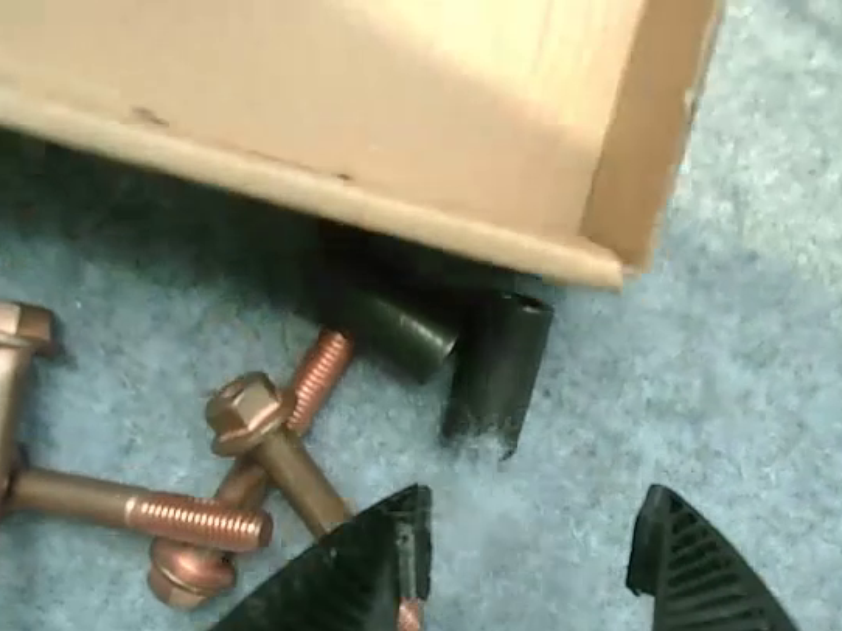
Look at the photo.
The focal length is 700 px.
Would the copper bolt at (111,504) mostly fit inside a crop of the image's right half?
No
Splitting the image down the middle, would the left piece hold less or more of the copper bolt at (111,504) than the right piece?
More
